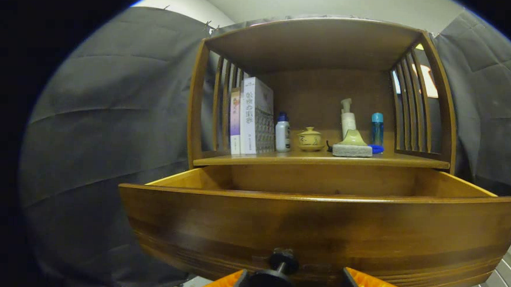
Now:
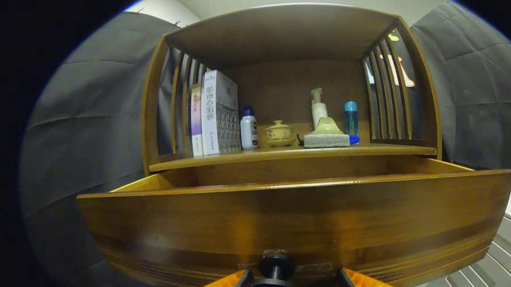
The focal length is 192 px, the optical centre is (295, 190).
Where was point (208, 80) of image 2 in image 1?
[248, 86]
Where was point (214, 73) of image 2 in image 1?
[253, 80]
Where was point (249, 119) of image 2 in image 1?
[284, 124]
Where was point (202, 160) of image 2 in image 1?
[240, 160]
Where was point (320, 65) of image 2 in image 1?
[351, 75]
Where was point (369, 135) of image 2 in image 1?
[394, 145]
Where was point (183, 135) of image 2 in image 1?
[222, 135]
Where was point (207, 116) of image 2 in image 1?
[246, 119]
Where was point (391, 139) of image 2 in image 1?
[413, 150]
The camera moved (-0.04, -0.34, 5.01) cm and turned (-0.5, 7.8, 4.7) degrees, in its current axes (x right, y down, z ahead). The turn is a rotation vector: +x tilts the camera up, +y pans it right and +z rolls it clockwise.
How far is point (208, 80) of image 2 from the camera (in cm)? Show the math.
Same point in image 1: (248, 86)
Lens distortion: too large to triangulate
Depth ~ 36.3 cm
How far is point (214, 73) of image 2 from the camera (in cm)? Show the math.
Same point in image 1: (253, 80)
Lens distortion: too large to triangulate
Depth ~ 35.8 cm
